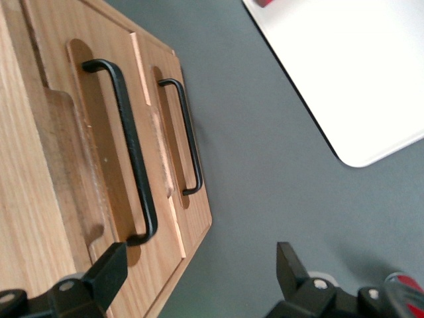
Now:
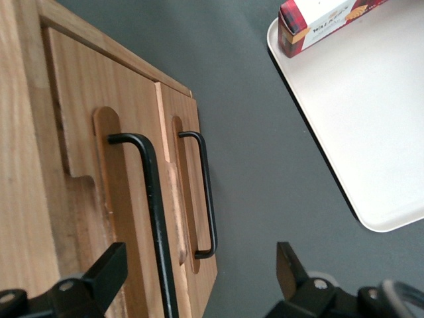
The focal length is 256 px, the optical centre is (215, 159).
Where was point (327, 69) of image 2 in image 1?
[299, 14]
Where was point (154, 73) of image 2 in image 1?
[129, 24]
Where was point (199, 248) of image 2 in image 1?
[187, 187]
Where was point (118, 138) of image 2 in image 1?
[91, 65]
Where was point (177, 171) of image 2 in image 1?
[160, 116]
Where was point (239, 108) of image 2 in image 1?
[220, 63]
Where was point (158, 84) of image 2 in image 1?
[134, 35]
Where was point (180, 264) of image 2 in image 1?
[168, 197]
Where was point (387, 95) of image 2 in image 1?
[358, 33]
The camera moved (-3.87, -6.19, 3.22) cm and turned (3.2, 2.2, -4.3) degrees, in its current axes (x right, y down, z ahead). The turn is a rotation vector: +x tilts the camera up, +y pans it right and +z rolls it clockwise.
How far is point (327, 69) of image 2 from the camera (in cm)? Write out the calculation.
Match in image 1: (299, 14)
Lens distortion: small
With the camera's turn undone = (299, 14) rotated by (-3.2, -2.2, 4.3) degrees = (296, 40)
Disparity in x = 296 - 327 = -31 px
Pixels from centre = 296 - 215 = 81 px
Depth = (focal length * move right - pixels from centre * move ahead) / disparity = (256 * (-3.87) - 81 * 3.22) / (-31) = (-990.72 - 260.82) / (-31) = -1251.54 / (-31) = 40.4 cm
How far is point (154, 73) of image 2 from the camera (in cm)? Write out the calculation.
Match in image 1: (129, 24)
Lens distortion: small
With the camera's turn undone = (129, 24) rotated by (-3.2, -2.2, 4.3) degrees = (130, 34)
Disparity in y = 34 - 73 = -39 px
Pixels from centre = 34 - 159 = -125 px
Depth = (focal length * move down - pixels from centre * move ahead) / disparity = (256 * (-6.19) - (-125) * 3.22) / (-39) = (-1584.64 - (-402.5)) / (-39) = -1182.14 / (-39) = 30.3 cm
